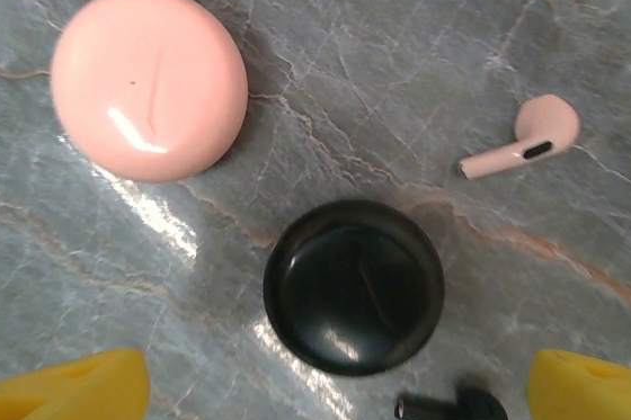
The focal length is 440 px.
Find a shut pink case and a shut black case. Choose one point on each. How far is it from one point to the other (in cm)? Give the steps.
Shut pink case: at (150, 85), depth ≈ 10.8 cm
Shut black case: at (354, 286), depth ≈ 11.5 cm
Difference across the image ≈ 7.2 cm
Depth difference = 11.5 − 10.8 = 0.7 cm
Distance = √(difference across the image² + depth difference²) = √(7.2² + 0.7²) = 7.2 cm
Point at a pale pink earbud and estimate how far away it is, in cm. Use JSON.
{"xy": [523, 139], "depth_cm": 12.2}
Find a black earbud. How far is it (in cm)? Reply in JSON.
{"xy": [453, 412], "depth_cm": 13.6}
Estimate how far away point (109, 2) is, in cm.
10.7
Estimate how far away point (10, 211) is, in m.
0.131
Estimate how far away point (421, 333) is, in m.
0.118
